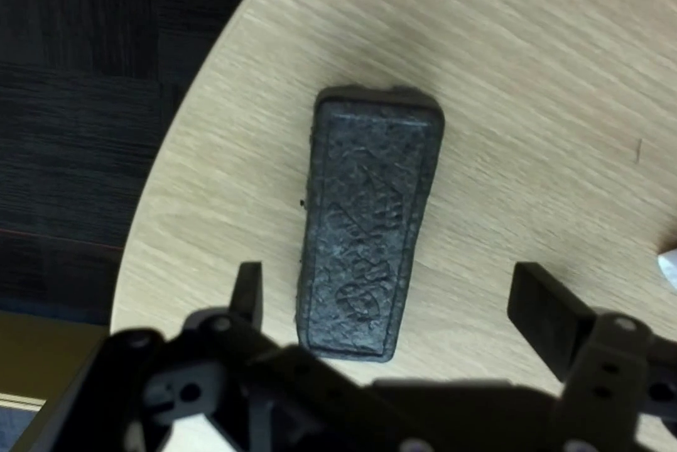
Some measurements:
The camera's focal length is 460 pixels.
### 2 centimetres: is the black block at pixel [377, 132] wider than that?
A. No
B. Yes
B.

